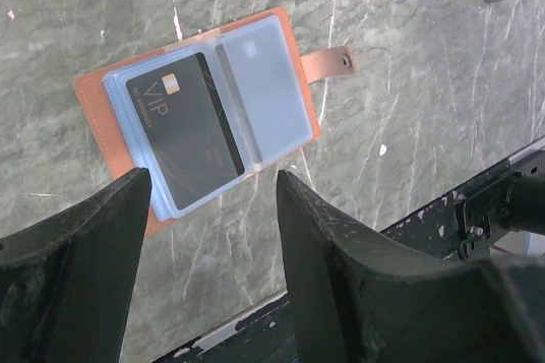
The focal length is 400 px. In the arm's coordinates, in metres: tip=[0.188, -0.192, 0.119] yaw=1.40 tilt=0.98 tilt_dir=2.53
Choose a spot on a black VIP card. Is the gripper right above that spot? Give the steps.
Black VIP card: at (176, 102)
Going straight down, the gripper lands at: (144, 159)
Gap right in the image ≈ 0.020 m
Gap up in the image ≈ 0.034 m
Image right, in the arm's axes = (cos(yaw), sin(yaw)) = (cos(1.40), sin(1.40)) = (0.170, 0.985)
Image up, in the arm's axes = (-sin(yaw), cos(yaw)) = (-0.985, 0.170)
Move = gap right * image right + gap up * image up = 0.020 * (0.170, 0.985) + 0.034 * (-0.985, 0.170) = (-0.030, 0.025) m
Goal = tip + move = (0.188, -0.192) + (-0.030, 0.025) = (0.158, -0.167) m
Length of the move = sqrt((-0.030)^2 + 0.025^2) = 0.039 m
Lined up (within 0.02 m)? 0.039 >= 0.02, so no
